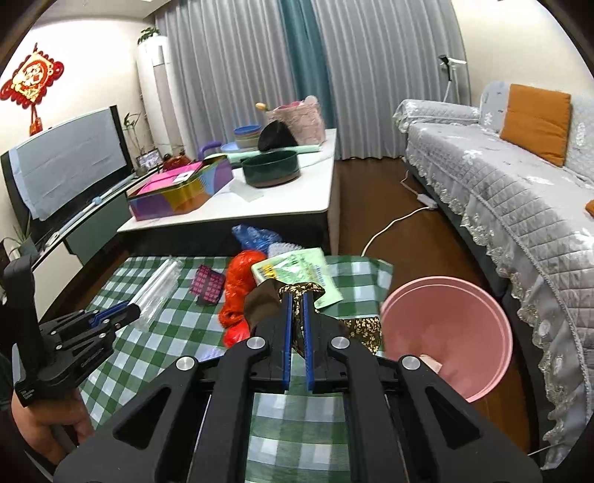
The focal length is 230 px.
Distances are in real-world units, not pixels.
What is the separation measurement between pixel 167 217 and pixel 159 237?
0.176 feet

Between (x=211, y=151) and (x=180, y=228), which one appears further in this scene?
(x=211, y=151)

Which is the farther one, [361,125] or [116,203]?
[361,125]

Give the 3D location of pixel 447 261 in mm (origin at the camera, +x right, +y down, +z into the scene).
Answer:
(600, 71, 761)

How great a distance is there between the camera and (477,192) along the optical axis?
1.916 ft

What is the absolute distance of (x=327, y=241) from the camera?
41.8cm

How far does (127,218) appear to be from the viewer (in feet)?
4.215

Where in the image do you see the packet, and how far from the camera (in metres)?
(158, 294), 0.228 metres

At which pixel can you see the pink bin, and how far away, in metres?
(449, 331), 0.384 metres

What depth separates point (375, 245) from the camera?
932 mm

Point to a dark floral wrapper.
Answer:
(296, 289)

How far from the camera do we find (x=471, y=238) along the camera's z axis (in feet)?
2.206

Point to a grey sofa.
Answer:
[520,193]

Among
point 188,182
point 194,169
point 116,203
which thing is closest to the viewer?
point 188,182

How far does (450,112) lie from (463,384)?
170.9 cm

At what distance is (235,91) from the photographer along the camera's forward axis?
71.41 inches

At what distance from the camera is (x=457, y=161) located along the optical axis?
704 millimetres

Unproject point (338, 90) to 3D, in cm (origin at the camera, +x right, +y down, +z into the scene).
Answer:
(37.6, -138.3, 170.4)

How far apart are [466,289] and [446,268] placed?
46.9cm

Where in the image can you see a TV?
(67,164)

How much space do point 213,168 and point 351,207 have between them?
2.915 feet

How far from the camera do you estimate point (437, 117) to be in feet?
3.997
